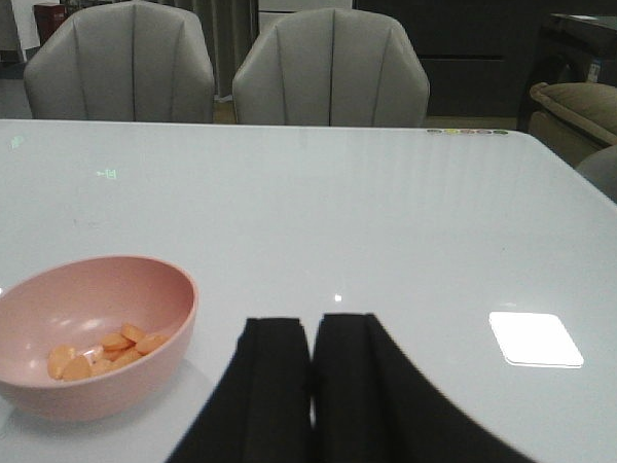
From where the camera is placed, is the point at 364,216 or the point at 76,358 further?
the point at 364,216

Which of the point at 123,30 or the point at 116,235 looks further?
the point at 123,30

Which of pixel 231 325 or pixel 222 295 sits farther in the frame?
pixel 222 295

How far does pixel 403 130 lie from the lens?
0.89m

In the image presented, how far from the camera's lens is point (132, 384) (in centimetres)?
29.4

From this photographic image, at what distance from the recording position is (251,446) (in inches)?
2.86

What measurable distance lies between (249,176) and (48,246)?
0.888 ft

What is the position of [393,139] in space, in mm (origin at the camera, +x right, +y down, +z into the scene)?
(142, -154, 846)

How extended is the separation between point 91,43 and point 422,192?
1.05 m

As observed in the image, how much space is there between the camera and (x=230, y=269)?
48.2 centimetres

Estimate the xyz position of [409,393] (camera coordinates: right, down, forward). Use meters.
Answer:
(0.017, 0.026, 0.084)

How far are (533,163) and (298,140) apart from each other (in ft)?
1.18

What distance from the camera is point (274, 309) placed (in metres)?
0.43

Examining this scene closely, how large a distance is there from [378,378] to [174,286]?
1.022 ft

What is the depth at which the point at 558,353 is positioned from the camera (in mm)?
390

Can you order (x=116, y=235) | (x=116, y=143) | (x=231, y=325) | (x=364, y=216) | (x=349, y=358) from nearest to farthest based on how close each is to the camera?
(x=349, y=358), (x=231, y=325), (x=116, y=235), (x=364, y=216), (x=116, y=143)

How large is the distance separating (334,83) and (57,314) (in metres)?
1.06

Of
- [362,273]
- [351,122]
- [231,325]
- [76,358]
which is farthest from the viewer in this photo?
[351,122]

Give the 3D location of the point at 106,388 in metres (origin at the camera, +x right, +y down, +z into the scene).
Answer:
(-0.112, 0.086, 0.283)

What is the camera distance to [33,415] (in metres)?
0.30

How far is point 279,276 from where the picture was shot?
1.551ft

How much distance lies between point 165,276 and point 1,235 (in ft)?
0.86

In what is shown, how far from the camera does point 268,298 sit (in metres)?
0.44
